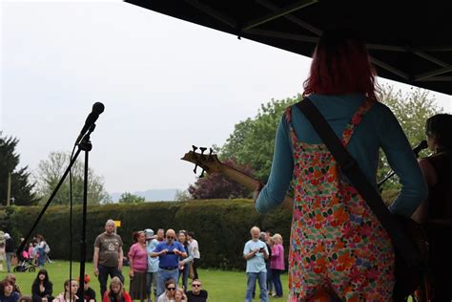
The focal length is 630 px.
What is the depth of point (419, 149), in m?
3.762
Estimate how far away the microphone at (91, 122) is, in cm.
410.5
